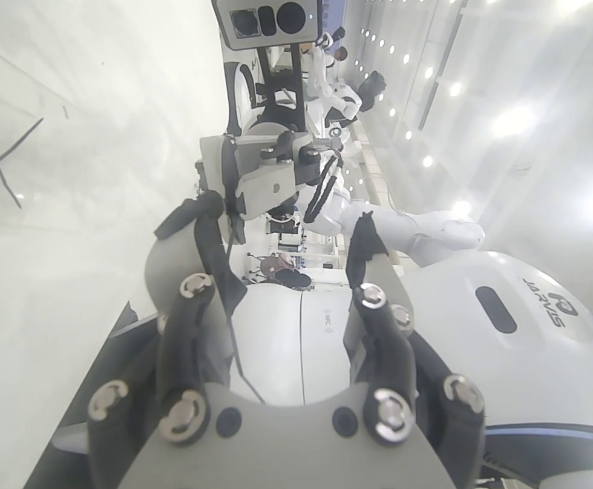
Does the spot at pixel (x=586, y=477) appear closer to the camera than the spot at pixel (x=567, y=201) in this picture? Yes
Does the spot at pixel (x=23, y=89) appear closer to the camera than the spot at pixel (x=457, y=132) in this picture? Yes
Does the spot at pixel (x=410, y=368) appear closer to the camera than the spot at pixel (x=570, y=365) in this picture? Yes
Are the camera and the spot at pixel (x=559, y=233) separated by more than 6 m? No
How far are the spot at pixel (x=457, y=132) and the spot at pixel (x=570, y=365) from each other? 5.295 m
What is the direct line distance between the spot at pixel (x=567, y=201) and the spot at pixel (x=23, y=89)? 4.434 m
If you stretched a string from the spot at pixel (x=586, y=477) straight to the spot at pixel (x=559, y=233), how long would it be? 4.043 m
